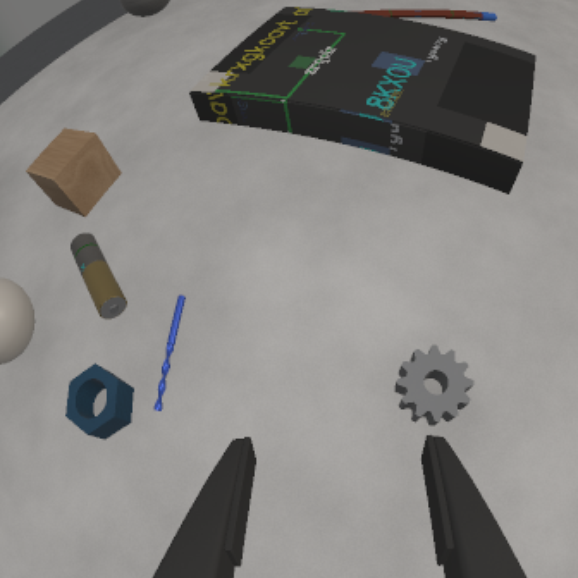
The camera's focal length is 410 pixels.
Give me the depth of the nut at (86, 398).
About 15.5 cm.

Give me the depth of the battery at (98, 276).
About 17.4 cm.

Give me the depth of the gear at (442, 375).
About 13.5 cm.

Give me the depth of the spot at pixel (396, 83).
About 19.6 cm.

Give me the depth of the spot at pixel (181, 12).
About 34.9 cm.

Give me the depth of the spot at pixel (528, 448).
About 12.4 cm.

